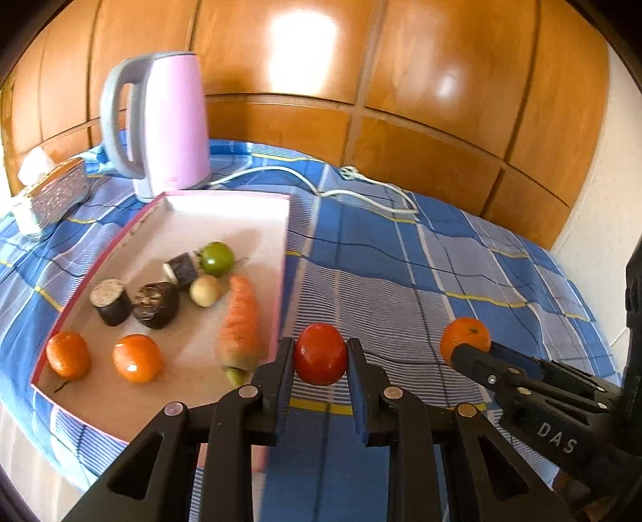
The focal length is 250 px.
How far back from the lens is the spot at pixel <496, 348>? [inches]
It's roughly 5.6 inches from the lens.
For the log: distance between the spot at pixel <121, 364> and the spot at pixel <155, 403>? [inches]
It's about 1.4 inches.
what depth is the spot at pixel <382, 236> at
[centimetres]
It's 33.0 centimetres away.
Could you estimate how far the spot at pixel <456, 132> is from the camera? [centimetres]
Its depth is about 41.0 centimetres.
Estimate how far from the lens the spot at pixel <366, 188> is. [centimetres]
The depth is 43.7 centimetres.
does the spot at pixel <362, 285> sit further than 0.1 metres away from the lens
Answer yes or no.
Yes.
